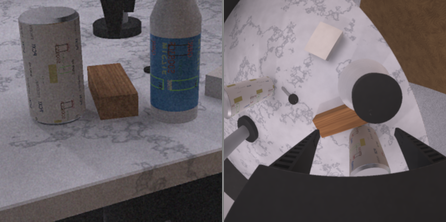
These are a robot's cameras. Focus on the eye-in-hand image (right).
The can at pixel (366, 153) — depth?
16.0 cm
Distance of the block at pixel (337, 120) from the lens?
21.9 cm
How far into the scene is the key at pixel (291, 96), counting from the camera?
23.8 cm
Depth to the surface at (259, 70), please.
22.7 cm
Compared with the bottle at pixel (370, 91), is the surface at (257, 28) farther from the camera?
yes
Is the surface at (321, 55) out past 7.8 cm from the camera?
yes
